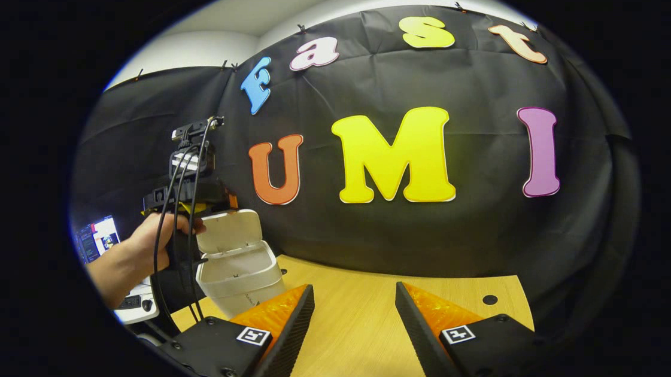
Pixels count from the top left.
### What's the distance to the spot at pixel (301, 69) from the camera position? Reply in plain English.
About 0.669 meters.

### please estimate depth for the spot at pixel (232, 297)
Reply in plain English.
Somewhere near 0.304 meters.

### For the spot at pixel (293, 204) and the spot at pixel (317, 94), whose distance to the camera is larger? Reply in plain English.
The spot at pixel (293, 204) sits farther back.

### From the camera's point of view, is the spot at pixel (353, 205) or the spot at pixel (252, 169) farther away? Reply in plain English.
It would be the spot at pixel (252, 169).

